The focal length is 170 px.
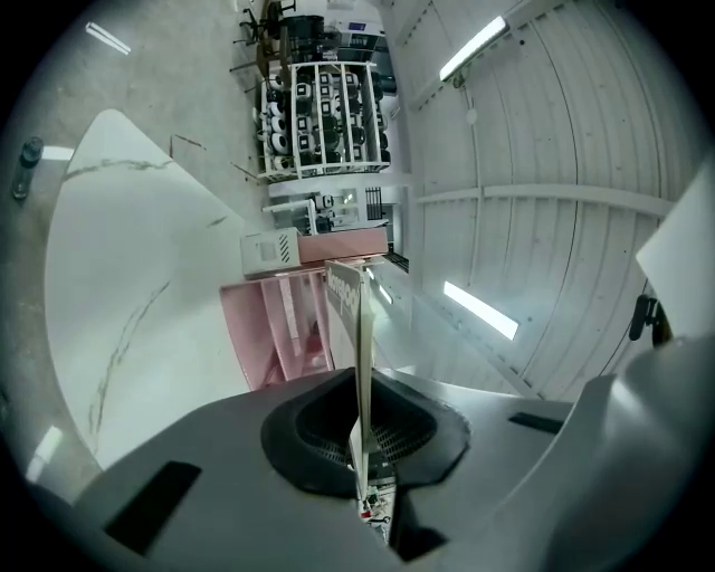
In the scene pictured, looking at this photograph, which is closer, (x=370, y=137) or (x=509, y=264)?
(x=509, y=264)

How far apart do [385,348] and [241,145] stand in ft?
15.258

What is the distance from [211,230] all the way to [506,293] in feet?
8.318

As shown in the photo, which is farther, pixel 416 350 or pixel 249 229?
pixel 416 350

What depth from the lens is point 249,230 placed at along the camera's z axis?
1.192ft

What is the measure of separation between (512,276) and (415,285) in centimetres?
221.6

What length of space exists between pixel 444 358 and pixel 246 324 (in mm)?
3734

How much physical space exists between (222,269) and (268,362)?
0.811 ft

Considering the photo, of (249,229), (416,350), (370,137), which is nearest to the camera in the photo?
(249,229)

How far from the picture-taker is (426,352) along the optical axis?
12.279ft

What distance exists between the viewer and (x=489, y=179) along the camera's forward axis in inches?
61.72

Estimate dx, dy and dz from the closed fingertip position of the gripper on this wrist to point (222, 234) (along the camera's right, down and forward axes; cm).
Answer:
(-26.3, -14.9, 14.9)

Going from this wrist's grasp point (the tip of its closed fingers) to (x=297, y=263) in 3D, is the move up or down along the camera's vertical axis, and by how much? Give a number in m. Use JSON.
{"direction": "up", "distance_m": 0.099}

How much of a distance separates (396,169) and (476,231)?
6.609 ft

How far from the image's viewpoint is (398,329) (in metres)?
4.554

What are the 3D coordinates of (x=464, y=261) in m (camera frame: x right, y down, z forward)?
(1.640, -0.357, 2.375)

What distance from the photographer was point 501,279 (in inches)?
69.02

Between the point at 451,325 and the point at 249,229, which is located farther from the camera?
the point at 451,325

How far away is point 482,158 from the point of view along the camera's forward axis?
5.120 feet

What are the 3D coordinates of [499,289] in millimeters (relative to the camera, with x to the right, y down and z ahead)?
(1789, 65, 1780)

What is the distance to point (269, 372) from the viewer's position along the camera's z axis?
35.8 centimetres

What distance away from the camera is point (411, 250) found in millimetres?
3438

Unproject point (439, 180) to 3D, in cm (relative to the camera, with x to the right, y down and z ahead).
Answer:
(140.7, -182.8, 251.1)

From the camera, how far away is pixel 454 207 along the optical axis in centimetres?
235.5

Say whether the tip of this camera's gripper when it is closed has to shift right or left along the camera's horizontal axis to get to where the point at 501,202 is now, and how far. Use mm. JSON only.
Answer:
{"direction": "right", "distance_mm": 1679}

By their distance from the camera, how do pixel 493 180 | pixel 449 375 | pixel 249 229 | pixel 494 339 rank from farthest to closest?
1. pixel 449 375
2. pixel 494 339
3. pixel 493 180
4. pixel 249 229

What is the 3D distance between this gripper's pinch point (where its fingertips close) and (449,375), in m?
3.832
